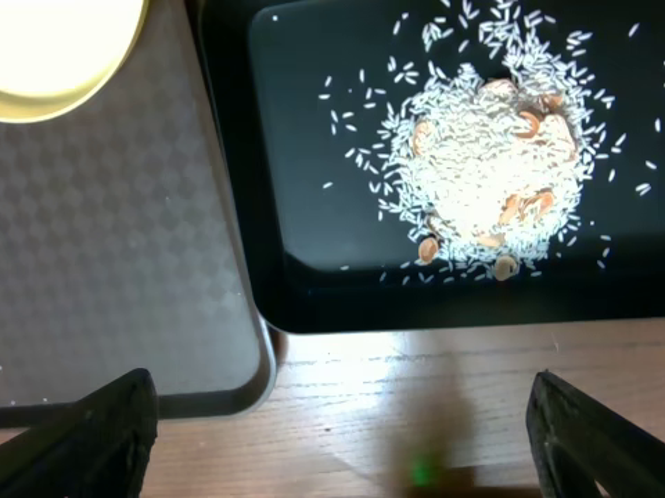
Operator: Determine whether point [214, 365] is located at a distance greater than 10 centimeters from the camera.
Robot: Yes
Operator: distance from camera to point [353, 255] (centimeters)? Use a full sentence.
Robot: Point [353, 255] appears at a camera distance of 27.7 centimeters.
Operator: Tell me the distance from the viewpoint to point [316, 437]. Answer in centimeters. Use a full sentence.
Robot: Point [316, 437] lies at roughly 33.1 centimeters from the camera.
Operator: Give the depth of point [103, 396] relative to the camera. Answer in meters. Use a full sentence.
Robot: Along the camera's viewing axis, point [103, 396] is 0.080 meters out.
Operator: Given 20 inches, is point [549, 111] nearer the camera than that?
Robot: Yes
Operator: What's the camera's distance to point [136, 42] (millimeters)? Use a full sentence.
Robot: Point [136, 42] sits 256 millimeters from the camera.
